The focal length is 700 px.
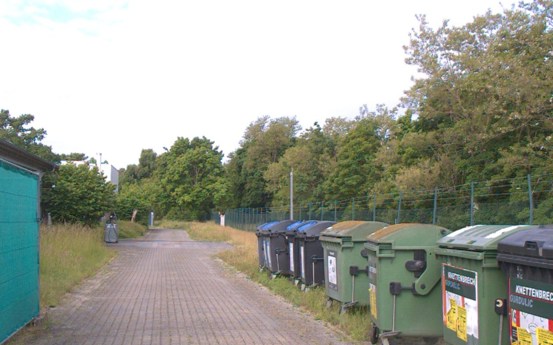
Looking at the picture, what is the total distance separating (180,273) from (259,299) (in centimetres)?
679

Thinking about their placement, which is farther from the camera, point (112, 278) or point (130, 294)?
point (112, 278)

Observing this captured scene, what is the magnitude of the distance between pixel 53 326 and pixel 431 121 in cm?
4911

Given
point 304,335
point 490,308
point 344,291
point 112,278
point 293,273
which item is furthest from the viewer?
point 112,278

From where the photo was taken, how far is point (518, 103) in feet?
128

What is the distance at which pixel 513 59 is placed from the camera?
124ft

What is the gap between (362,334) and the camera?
8.93 meters

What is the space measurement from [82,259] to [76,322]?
34.5 feet

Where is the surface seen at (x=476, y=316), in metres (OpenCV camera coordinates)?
(1.84, 1.26, 6.43)

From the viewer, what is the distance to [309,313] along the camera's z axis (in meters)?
11.3

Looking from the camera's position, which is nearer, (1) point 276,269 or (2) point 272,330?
(2) point 272,330

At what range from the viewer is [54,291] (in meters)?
12.4

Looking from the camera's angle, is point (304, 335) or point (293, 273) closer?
point (304, 335)

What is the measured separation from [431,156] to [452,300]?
47504 mm

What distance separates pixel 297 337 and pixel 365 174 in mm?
59973

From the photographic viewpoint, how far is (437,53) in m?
48.9

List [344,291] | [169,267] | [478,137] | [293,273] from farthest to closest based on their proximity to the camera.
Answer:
[478,137] > [169,267] > [293,273] > [344,291]

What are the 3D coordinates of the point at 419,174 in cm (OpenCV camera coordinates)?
(946, 16, 4674)

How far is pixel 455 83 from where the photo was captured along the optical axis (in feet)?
157

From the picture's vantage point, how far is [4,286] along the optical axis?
701 cm

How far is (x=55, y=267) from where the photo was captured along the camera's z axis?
638 inches

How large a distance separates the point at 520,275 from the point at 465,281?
99 centimetres

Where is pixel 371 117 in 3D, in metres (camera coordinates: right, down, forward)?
(10.06, -5.61, 74.98)
